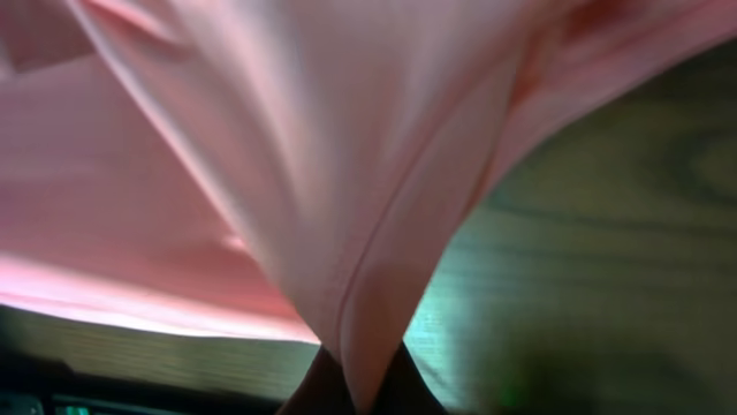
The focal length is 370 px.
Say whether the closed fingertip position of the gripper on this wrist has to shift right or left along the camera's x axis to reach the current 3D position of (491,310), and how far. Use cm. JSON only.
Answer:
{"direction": "right", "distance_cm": 8.2}

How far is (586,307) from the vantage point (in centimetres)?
22.7

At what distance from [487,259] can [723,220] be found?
124mm

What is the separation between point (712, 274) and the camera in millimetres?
207

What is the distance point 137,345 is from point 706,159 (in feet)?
1.411

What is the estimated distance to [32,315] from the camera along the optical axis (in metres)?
0.352

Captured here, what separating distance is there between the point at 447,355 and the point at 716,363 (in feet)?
0.505

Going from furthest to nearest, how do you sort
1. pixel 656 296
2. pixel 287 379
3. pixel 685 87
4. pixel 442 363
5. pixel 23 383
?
pixel 23 383, pixel 287 379, pixel 442 363, pixel 656 296, pixel 685 87

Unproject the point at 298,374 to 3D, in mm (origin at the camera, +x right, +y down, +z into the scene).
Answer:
(-52, 131, 290)

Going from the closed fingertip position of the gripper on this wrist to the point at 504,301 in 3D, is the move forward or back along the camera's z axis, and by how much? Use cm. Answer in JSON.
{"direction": "forward", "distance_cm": 14.4}

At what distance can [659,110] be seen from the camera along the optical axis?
197 millimetres

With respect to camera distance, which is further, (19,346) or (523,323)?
(19,346)

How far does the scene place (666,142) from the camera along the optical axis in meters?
0.199

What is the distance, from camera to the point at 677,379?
0.732ft

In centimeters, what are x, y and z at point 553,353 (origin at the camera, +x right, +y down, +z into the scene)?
(12.1, 9.5, 23.8)

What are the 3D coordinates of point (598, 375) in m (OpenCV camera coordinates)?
(0.148, 0.107, 0.234)

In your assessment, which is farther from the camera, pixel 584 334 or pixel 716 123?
pixel 584 334

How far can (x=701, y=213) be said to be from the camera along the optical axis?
20.2 cm

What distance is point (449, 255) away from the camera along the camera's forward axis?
24.2 centimetres

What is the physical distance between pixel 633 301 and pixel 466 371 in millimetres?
112

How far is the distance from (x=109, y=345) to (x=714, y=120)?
0.469 meters

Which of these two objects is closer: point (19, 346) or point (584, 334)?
point (584, 334)

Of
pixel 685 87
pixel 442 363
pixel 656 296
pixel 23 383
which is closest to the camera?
pixel 685 87

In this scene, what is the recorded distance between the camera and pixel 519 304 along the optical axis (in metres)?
0.237

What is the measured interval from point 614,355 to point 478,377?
85 mm

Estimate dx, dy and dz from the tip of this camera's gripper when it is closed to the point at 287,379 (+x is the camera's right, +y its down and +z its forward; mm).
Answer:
(-61, 103, 199)

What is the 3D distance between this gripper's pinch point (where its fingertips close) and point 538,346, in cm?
19.2
